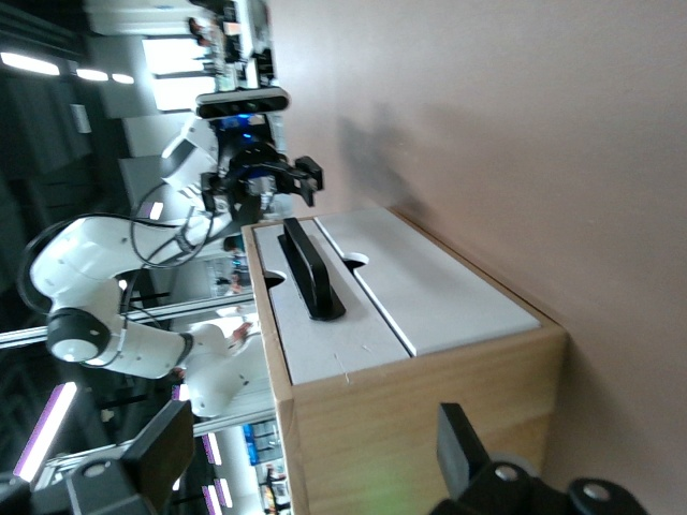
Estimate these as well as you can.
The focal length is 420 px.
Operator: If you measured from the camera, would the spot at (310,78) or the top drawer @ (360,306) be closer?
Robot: top drawer @ (360,306)
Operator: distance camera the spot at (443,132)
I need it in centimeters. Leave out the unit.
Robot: 41.3
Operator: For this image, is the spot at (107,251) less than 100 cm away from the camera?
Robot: Yep.
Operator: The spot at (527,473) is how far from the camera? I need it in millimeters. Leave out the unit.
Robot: 105
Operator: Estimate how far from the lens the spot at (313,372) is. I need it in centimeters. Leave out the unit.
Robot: 25.8
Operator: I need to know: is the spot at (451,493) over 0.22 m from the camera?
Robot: Nope.
